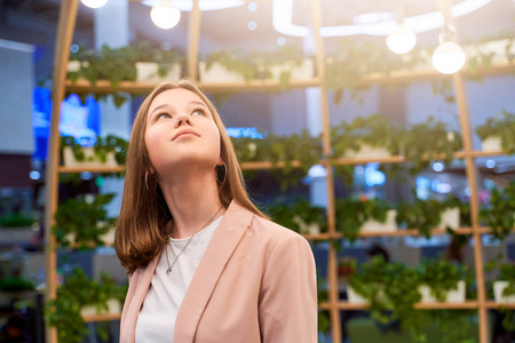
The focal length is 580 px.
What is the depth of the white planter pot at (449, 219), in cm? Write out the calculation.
Edges: (454, 207), (454, 229)
Real size ≈ 14.3 cm
Apparent size = 229 - 207 = 22 px
Depth = focal length · real size / apparent size = 580 · 14.3 / 22 = 377.0 cm
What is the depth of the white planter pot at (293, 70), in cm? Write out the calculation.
Edges: (271, 74), (314, 67)
Real size ≈ 29.2 cm
Apparent size = √((314 - 271)² + (74 - 67)²) = 44 px
Depth = focal length · real size / apparent size = 580 · 29.2 / 44 = 384.9 cm
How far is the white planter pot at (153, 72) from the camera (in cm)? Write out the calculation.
Edges: (136, 72), (181, 74)
Real size ≈ 29.8 cm
Apparent size = √((181 - 136)² + (74 - 72)²) = 45 px
Depth = focal length · real size / apparent size = 580 · 29.8 / 45 = 384.1 cm
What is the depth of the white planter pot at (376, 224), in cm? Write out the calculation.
Edges: (360, 228), (397, 226)
Real size ≈ 24.8 cm
Apparent size = √((397 - 360)² + (228 - 226)²) = 37 px
Depth = focal length · real size / apparent size = 580 · 24.8 / 37 = 388.8 cm
